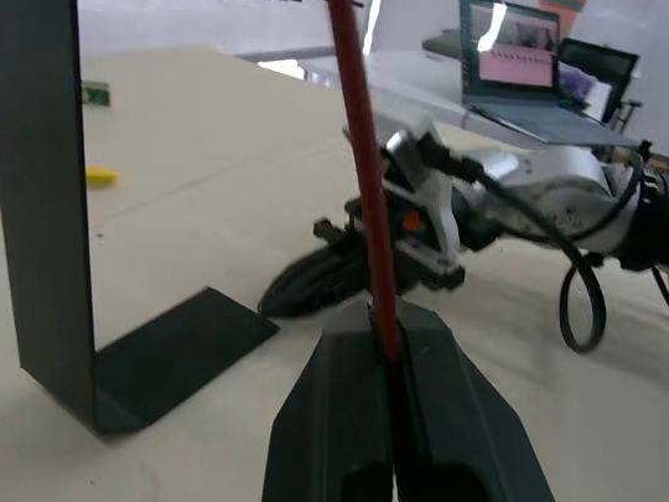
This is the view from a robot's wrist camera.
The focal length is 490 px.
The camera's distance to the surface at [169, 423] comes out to 8.5 in.
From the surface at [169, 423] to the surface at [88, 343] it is 2.3 in.
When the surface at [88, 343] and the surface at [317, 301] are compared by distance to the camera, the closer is the surface at [88, 343].
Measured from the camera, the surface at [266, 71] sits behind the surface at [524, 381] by 19.7 in.
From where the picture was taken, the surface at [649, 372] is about 12.4 in away.
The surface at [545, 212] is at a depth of 12.4 in.
